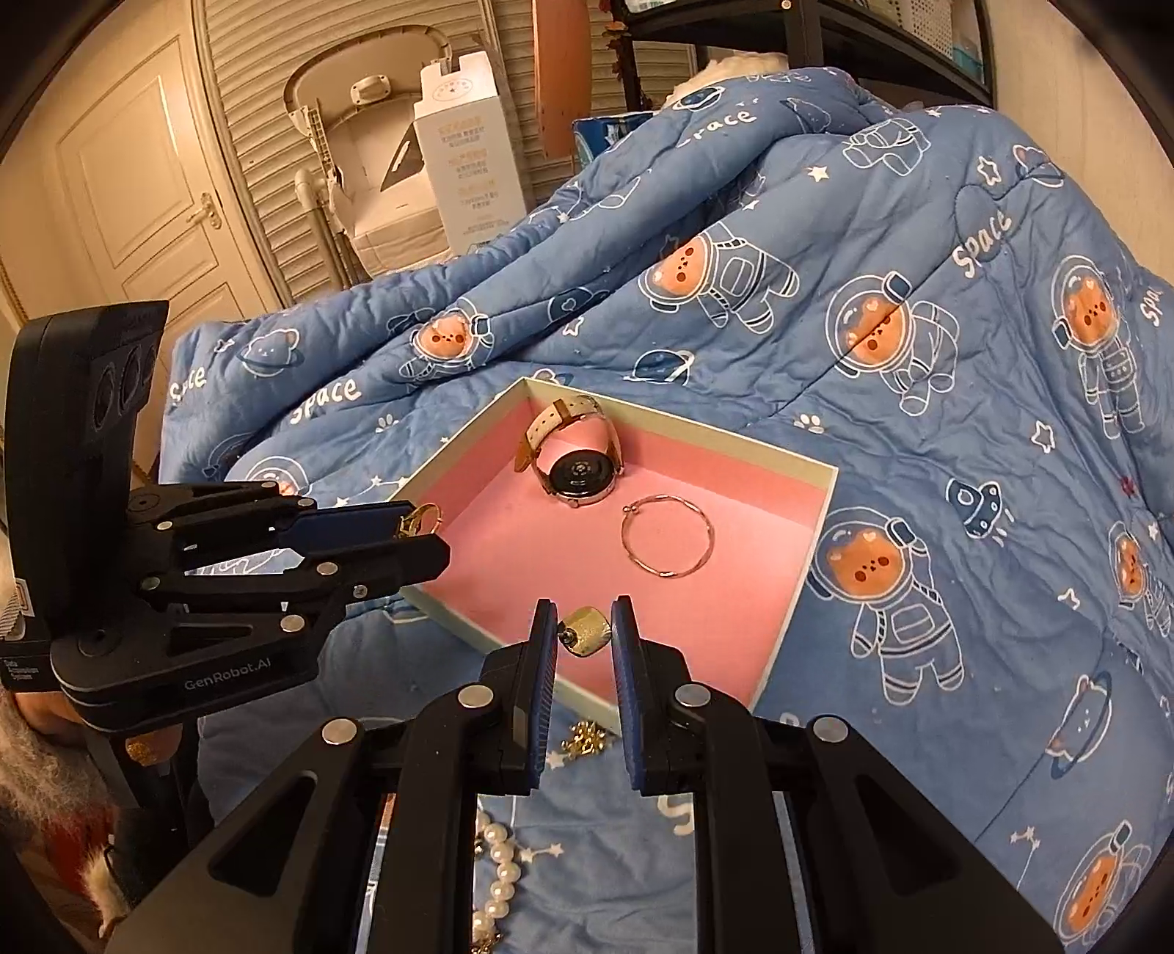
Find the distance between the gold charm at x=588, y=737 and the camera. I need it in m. Estimated at 0.174 m.
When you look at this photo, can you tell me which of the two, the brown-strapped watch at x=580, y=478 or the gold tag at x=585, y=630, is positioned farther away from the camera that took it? The brown-strapped watch is further.
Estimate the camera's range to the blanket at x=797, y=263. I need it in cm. Approximately 24.6 cm.
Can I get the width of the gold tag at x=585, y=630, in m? Approximately 0.014 m.
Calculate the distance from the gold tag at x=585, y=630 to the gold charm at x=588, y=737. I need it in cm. About 8.6 cm, straight-line.
